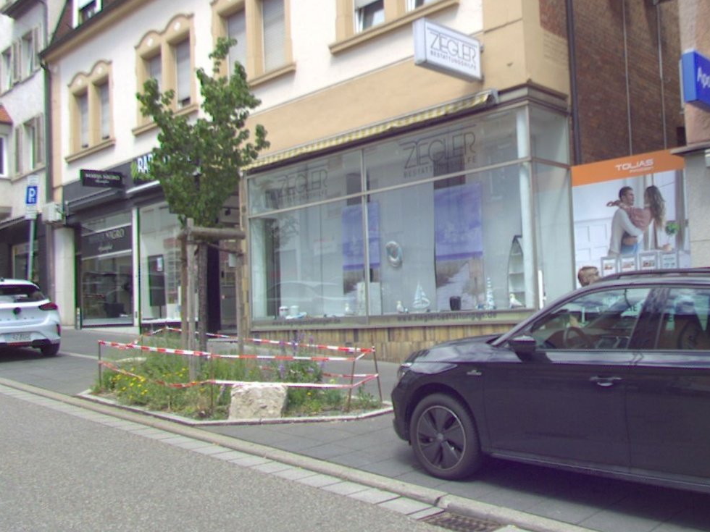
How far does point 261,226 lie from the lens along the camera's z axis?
15.4 m

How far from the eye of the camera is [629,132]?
12.3 metres

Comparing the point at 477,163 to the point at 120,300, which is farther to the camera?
the point at 120,300

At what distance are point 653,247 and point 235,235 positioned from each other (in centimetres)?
568

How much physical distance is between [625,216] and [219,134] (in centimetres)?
573

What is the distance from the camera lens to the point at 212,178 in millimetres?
9250

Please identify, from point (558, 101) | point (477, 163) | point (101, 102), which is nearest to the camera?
point (558, 101)

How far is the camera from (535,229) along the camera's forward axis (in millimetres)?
12158

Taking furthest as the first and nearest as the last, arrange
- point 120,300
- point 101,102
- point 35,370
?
point 120,300
point 101,102
point 35,370

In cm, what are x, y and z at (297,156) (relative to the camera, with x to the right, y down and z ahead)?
(-105, -201, 1378)

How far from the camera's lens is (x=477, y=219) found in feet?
37.8

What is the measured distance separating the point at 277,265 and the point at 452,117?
18.7 ft

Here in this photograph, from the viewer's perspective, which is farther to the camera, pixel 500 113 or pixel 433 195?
pixel 433 195

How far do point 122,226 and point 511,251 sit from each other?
1309 cm

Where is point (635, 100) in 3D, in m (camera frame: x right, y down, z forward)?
(5.06, -2.90, 12.53)

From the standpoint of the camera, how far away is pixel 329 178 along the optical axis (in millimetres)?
14328

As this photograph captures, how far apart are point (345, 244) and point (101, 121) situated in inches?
403

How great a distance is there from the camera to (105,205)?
65.2ft

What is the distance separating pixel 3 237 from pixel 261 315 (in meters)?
13.9

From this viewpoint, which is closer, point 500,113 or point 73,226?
point 500,113

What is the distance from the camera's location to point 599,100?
11566 mm

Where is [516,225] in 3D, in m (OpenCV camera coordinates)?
(2.52, -0.61, 11.01)

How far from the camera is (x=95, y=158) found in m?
20.4
